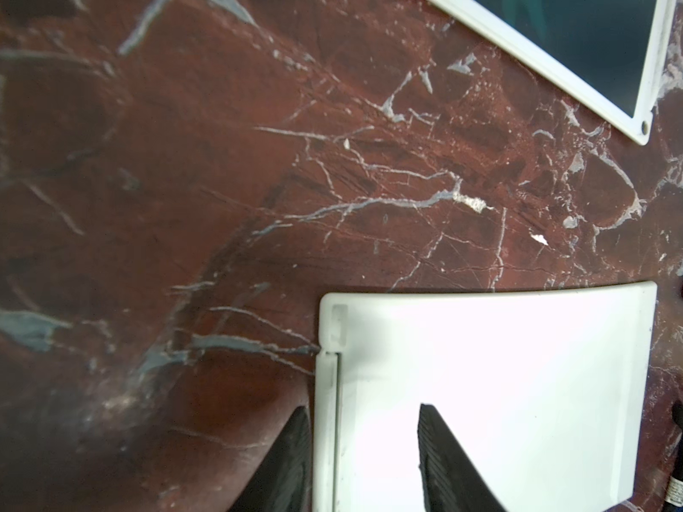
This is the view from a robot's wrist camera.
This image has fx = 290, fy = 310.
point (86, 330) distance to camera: 0.09 m
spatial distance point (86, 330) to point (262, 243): 0.05 m
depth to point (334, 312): 0.11 m
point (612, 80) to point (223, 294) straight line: 0.23 m
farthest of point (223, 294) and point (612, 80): point (612, 80)
